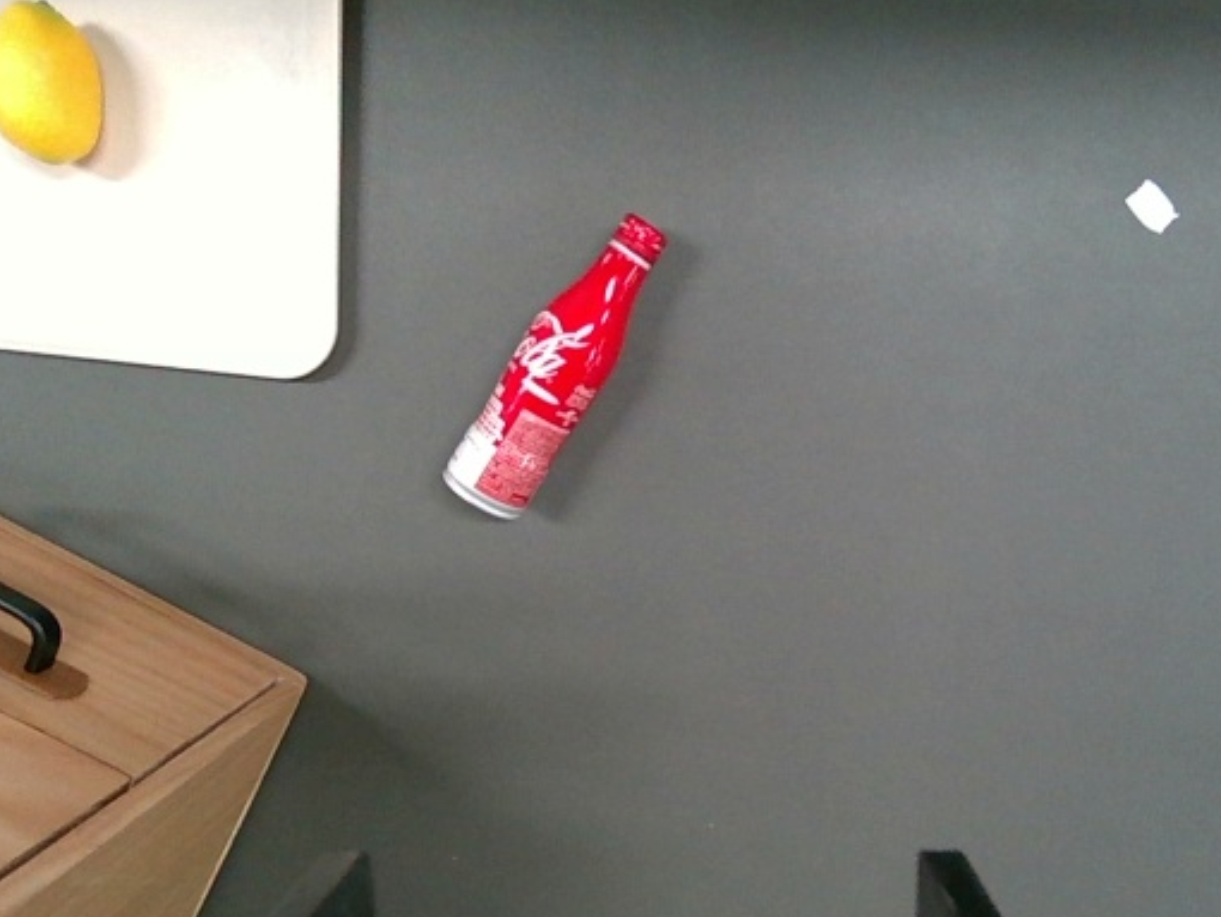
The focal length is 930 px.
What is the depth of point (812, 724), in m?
0.60
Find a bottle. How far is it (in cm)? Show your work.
Location: (563, 365)
Opposite edges: (473, 504), (650, 222)
Size in the image = sqrt((650 - 473)**2 + (504 - 222)**2) = 333 px
True size ~ 18.6 cm
Depth = focal length * true size / size in the image = 930 * 18.6 / 333 = 51.9 cm
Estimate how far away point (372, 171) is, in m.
0.54
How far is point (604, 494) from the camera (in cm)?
57.7
